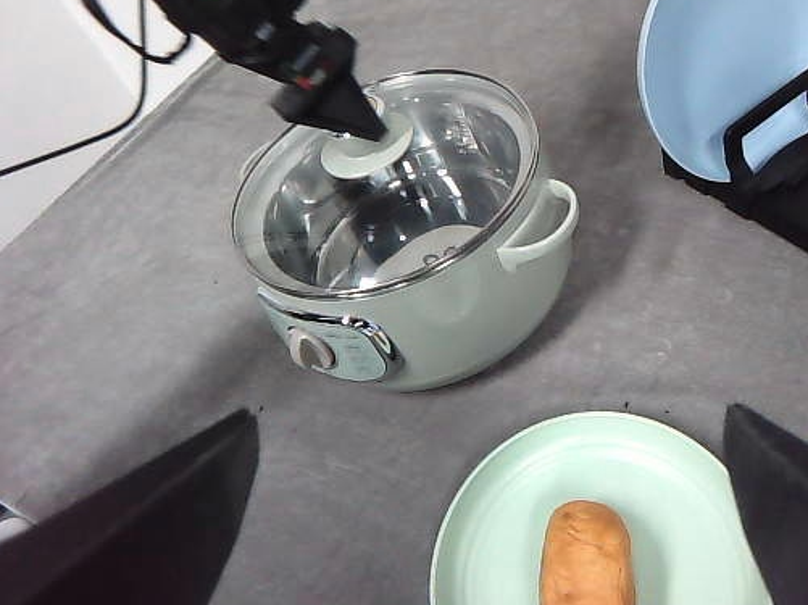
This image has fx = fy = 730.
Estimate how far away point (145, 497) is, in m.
0.092
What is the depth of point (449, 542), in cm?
46.7
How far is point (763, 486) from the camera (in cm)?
10.9
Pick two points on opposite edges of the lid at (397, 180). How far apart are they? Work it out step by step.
Physical span ≈ 23.5 cm
Opposite edges: (248, 261), (526, 111)
Apparent span = sqrt((526 - 248)^2 + (261 - 111)^2) = 316 px
